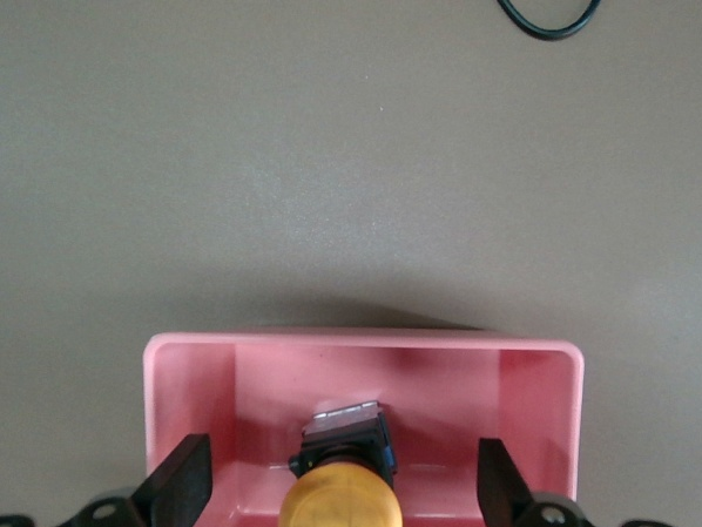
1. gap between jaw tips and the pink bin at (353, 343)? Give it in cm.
4.0 cm
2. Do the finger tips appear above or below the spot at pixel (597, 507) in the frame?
above
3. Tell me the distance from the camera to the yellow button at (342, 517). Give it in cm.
13.8 cm
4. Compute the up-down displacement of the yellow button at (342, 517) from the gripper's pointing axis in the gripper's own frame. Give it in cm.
down by 0.8 cm
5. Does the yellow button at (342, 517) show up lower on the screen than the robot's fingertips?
yes
